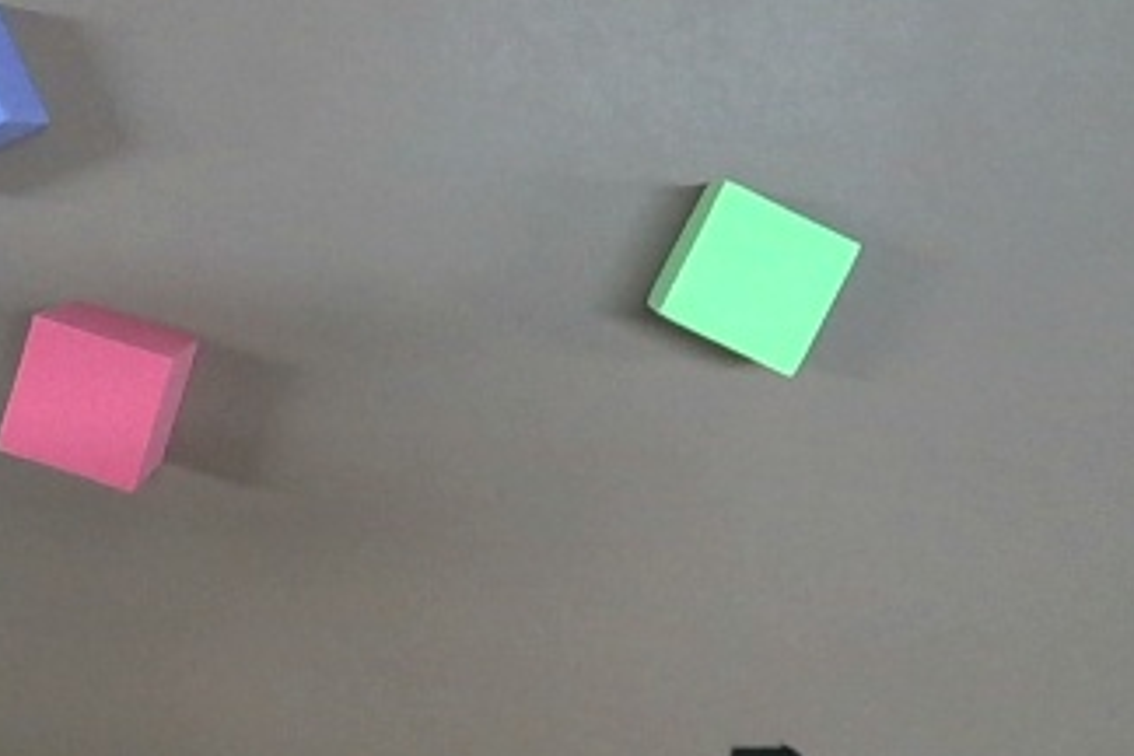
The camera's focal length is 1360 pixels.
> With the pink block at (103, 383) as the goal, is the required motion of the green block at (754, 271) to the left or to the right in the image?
Left
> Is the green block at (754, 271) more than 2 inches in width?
Yes
